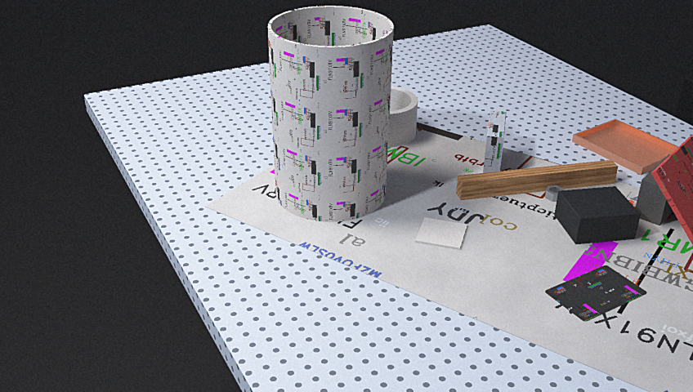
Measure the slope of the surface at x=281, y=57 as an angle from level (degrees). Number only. 90
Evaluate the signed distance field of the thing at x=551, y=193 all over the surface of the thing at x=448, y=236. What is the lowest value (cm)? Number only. 11.7
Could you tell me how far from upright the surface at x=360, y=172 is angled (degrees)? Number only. 1
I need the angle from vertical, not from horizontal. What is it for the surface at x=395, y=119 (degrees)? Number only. 0
